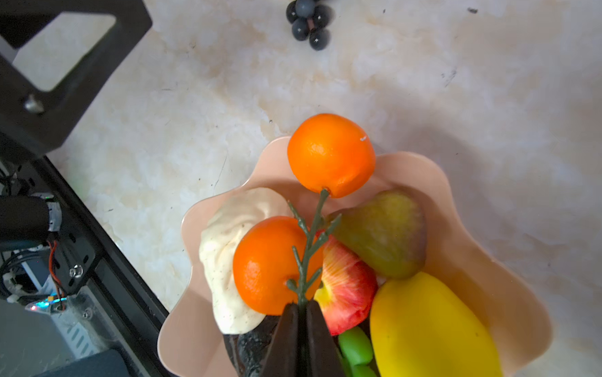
Farther one, the red apple @ x=347, y=286 or the yellow lemon @ x=428, y=339?
(1) the red apple
(2) the yellow lemon
1
What's the distance to the point at x=205, y=207 from the camera position?
(1) 5.7 centimetres
(2) 10.2 centimetres
(3) 3.2 centimetres
(4) 18.3 centimetres
4
how far away is the point at x=503, y=169 from the camera in this shot
(1) 18.8 centimetres
(2) 8.9 centimetres
1
Could you figure out which of the point at x=289, y=347 and the point at x=146, y=265 is farther away?
(1) the point at x=289, y=347
(2) the point at x=146, y=265
2
